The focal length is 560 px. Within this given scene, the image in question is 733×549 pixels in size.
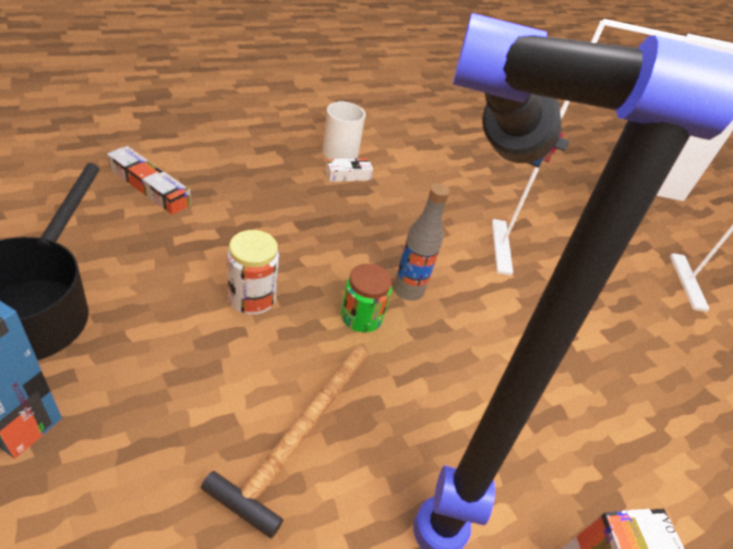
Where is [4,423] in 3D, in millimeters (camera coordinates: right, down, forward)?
(-428, 176, 664)

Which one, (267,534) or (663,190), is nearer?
(267,534)

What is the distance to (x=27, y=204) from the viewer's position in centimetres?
103.0

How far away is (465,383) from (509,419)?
372 millimetres

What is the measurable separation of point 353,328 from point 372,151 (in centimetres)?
56.0

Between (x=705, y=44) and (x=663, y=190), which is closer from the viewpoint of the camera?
(x=705, y=44)

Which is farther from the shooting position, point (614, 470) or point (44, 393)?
point (614, 470)

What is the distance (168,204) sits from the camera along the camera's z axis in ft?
3.471

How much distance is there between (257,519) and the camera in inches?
26.88

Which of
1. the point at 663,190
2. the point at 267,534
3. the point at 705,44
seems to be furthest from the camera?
the point at 663,190

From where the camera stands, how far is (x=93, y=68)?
1.400m

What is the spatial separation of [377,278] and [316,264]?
184 millimetres

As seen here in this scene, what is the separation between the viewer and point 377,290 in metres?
0.878

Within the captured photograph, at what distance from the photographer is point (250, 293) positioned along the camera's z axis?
2.918ft

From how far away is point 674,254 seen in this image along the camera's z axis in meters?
1.226

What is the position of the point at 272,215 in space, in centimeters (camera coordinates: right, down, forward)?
(-18.9, -11.9, 111.9)

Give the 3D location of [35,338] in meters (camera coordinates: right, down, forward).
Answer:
(-0.461, 0.089, 0.780)

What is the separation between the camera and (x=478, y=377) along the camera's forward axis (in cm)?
91.7

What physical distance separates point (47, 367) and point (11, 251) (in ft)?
0.638

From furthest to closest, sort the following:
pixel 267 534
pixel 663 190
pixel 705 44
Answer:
pixel 663 190 → pixel 705 44 → pixel 267 534

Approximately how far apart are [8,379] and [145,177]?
1.763 feet

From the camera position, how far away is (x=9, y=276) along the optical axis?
88.0 centimetres

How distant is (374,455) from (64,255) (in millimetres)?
557
